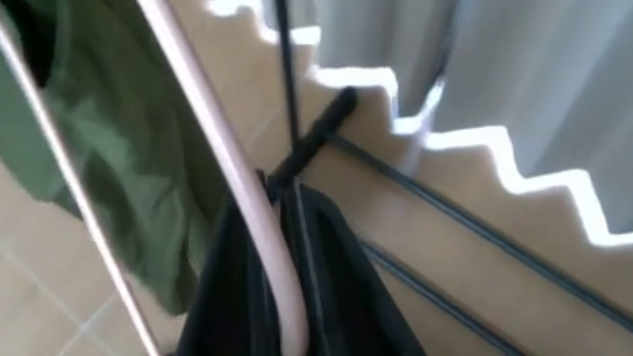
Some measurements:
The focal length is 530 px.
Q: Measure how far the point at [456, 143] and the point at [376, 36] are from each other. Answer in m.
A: 0.276 m
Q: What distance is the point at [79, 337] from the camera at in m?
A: 0.984 m
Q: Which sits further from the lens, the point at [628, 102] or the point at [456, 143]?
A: the point at [456, 143]
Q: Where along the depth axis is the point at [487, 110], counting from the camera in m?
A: 0.989 m
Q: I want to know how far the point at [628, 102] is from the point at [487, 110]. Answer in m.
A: 0.225 m
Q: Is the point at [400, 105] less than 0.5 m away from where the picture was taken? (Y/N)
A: N
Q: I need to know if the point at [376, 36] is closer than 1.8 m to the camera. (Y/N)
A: Y
